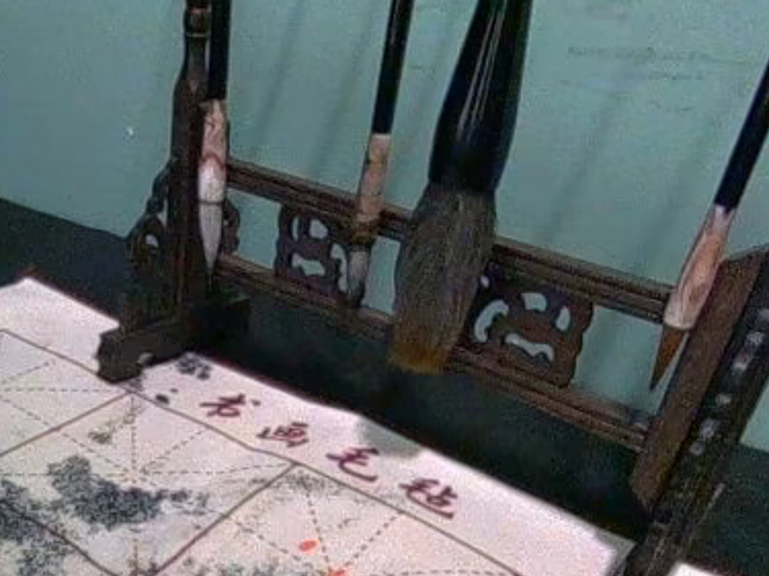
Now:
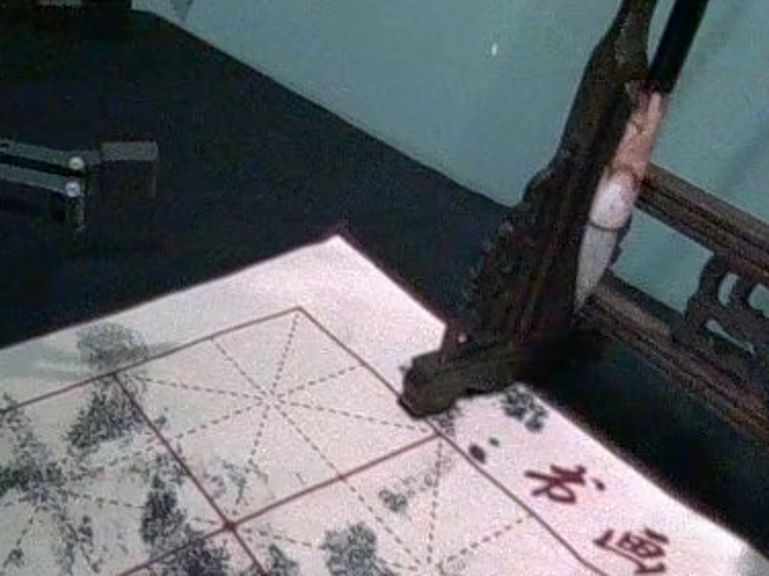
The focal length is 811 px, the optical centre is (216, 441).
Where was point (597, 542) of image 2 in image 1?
[259, 435]
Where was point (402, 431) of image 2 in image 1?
[101, 394]
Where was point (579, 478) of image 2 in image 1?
[240, 401]
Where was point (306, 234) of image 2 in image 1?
[1, 280]
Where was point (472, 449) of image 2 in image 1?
[158, 397]
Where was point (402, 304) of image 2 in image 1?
[91, 317]
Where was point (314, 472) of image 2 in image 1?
[32, 429]
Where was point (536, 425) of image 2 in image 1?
[204, 375]
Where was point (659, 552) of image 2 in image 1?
[302, 433]
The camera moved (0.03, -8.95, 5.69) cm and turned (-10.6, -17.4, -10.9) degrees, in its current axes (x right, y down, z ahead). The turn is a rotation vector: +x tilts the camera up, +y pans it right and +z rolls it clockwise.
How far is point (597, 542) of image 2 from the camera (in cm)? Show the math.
Match in image 1: (259, 435)
Lens distortion: small
Corrected for the turn = (259, 435) rotated by (10.6, 17.4, 10.9) degrees = (536, 311)
Disparity in y = 311 - 542 = -231 px
Pixels from centre = 311 - 441 = -130 px
Depth = (focal length × move down - pixels from centre × move ahead) / disparity = (811 × (-8.95) - (-130) × 5.69) / (-231) = (-7258.45 - (-739.7)) / (-231) = -6518.75 / (-231) = 28.2 cm
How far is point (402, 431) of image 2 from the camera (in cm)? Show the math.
Match in image 1: (101, 394)
Lens distortion: small
Corrected for the turn = (101, 394) rotated by (10.6, 17.4, 10.9) degrees = (375, 241)
Disparity in y = 241 - 431 = -190 px
Pixels from centre = 241 - 441 = -200 px
Depth = (focal length × move down - pixels from centre × move ahead) / disparity = (811 × (-8.95) - (-200) × 5.69) / (-190) = (-7258.45 - (-1138)) / (-190) = -6120.45 / (-190) = 32.2 cm
